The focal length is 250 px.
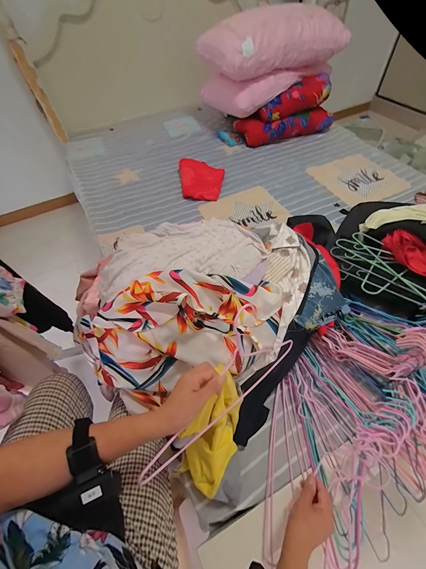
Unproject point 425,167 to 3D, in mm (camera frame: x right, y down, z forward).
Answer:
(1407, -768, 1671)

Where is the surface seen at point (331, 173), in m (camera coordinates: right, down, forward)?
(0.588, -0.547, 1.268)

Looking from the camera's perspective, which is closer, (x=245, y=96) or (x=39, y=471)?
(x=39, y=471)

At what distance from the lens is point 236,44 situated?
1240 millimetres

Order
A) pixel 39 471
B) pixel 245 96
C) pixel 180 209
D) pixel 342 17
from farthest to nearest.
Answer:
pixel 342 17
pixel 245 96
pixel 180 209
pixel 39 471

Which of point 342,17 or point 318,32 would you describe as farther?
point 342,17

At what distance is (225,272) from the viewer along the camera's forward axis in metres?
0.610

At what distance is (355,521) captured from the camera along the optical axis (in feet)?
1.576

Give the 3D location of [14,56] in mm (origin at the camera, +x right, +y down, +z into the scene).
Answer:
(-1052, -1208, 1411)

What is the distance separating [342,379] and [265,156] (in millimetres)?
1187

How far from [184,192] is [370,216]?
0.763 m

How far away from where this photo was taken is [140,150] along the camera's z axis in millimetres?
1497

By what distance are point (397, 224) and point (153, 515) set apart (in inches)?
37.95

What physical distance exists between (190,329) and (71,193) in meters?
1.818

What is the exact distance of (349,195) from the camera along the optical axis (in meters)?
1.150

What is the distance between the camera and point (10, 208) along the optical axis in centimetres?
173.9

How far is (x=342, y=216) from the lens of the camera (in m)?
1.067

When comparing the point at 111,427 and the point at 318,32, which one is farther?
the point at 318,32

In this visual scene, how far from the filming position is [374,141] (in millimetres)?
1943

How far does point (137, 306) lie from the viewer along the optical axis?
540 millimetres

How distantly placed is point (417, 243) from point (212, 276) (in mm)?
602

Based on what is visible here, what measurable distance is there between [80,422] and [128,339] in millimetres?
184

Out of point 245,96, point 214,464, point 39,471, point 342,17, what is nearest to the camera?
point 39,471
